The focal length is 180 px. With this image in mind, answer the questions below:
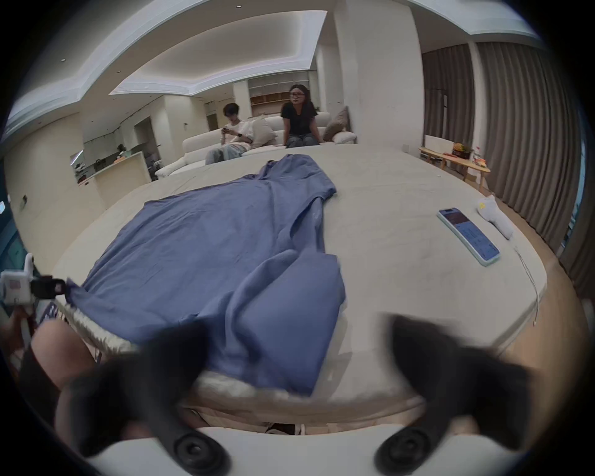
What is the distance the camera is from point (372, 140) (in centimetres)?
158.3

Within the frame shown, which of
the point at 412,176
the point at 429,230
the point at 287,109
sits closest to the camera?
the point at 429,230

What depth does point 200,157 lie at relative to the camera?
2265 millimetres

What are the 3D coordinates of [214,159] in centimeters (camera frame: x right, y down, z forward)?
(-91.6, -87.9, 169.6)

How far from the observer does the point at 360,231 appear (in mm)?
260

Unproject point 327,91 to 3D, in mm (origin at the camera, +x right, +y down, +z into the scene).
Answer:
(607, -2943, 2716)

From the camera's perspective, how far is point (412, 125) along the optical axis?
55.90 inches

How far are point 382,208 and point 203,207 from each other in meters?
0.390

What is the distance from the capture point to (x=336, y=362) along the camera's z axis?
0.129 m

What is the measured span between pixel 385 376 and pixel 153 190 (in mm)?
1136

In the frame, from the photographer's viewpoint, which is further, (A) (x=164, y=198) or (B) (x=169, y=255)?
(A) (x=164, y=198)

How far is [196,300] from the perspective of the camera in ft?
0.608

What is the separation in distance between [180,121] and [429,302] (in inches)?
246.68

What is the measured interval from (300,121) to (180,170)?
5.748 ft

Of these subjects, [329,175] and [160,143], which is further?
[160,143]

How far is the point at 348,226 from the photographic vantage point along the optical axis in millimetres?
273

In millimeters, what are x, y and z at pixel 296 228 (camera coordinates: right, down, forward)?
(-2, -15, 260)

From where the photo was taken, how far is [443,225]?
0.816 feet

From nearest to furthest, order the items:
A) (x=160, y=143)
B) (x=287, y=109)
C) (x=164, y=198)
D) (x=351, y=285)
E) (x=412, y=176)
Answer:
(x=351, y=285) → (x=412, y=176) → (x=164, y=198) → (x=287, y=109) → (x=160, y=143)

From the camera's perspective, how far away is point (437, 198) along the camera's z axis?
324 millimetres

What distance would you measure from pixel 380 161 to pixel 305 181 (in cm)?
36.2

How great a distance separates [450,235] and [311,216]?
0.812ft
